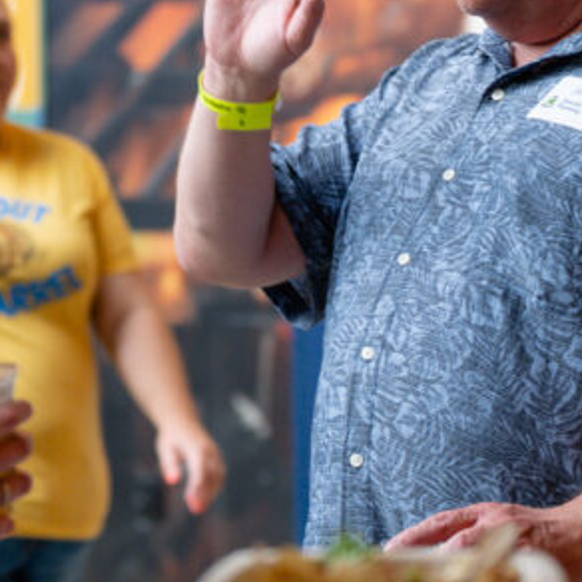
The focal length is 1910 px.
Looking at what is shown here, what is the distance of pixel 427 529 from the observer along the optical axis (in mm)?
1812

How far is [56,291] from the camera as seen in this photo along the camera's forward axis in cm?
389

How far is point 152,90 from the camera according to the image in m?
5.70

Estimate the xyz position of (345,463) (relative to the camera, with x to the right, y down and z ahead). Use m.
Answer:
(0.06, 0.20, 2.21)

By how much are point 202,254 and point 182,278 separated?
3.27 m

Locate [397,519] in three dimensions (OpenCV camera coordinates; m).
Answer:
(0.12, 0.26, 2.16)

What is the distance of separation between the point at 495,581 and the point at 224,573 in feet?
0.63

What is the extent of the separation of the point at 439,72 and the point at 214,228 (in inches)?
13.8

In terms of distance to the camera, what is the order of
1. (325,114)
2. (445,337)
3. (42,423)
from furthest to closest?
(325,114) → (42,423) → (445,337)

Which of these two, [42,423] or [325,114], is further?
[325,114]

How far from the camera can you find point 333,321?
230cm

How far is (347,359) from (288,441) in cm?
333

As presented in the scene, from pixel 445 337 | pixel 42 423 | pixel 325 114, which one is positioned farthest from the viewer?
pixel 325 114

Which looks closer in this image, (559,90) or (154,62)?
(559,90)

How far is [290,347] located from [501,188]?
3.39m

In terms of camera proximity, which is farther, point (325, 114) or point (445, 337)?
point (325, 114)

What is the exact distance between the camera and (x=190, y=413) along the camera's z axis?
3.91m

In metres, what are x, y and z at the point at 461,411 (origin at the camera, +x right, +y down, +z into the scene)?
(0.19, 0.13, 2.11)

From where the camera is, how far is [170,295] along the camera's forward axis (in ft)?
18.7

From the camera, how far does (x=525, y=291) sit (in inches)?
83.1

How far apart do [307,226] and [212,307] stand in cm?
319

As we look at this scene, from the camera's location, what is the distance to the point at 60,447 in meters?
3.79

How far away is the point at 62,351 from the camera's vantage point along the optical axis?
3.86 metres
